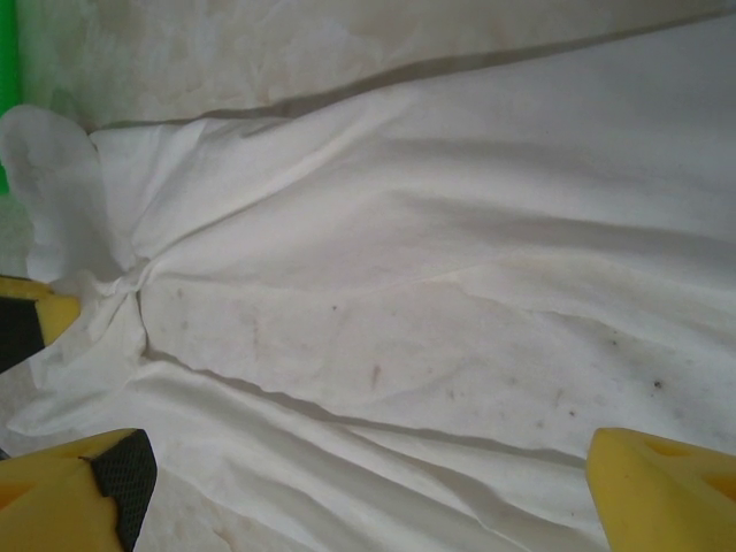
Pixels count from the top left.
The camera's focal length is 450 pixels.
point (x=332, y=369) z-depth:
0.24 meters
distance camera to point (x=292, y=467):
0.26 meters
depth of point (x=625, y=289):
0.16 meters
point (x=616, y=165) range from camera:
0.16 meters
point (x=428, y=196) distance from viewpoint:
0.20 meters
